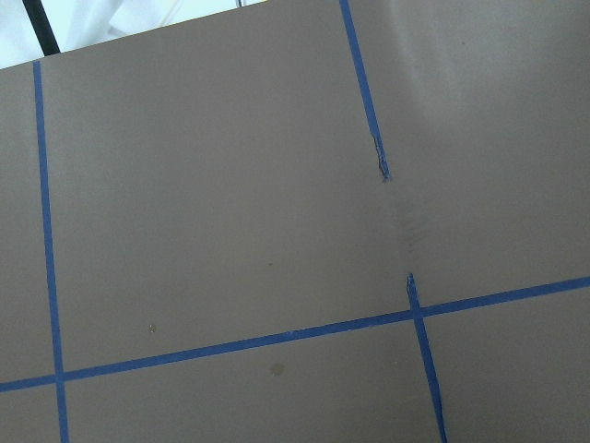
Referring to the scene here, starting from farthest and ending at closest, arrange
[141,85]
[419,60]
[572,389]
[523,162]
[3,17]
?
[3,17] > [141,85] > [419,60] > [523,162] > [572,389]

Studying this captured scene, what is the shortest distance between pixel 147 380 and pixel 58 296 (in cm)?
14.7

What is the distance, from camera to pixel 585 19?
0.476m

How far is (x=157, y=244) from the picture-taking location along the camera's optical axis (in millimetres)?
496

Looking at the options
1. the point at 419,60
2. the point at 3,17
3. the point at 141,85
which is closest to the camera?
the point at 419,60

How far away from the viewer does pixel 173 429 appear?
45.9cm

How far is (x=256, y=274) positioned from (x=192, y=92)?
236mm

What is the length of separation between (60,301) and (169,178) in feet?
0.625

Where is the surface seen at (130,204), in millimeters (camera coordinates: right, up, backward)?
(-195, 23, -508)

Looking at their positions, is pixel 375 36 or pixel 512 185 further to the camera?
pixel 375 36

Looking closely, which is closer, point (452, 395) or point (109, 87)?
point (452, 395)

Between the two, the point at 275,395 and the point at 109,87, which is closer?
the point at 275,395

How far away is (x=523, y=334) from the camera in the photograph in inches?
16.95

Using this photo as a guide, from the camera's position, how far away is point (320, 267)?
18.43 inches

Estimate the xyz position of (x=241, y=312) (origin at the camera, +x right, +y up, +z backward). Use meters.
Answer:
(-0.060, -0.097, -0.471)

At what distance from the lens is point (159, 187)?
507 millimetres

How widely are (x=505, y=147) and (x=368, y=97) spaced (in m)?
0.160

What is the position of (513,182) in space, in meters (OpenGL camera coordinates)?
(0.232, 0.045, -0.457)

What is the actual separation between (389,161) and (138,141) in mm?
299

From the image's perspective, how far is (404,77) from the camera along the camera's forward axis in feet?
1.614

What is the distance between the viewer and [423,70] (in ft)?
1.609

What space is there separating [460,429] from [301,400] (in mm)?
160

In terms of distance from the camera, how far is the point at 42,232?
517 mm
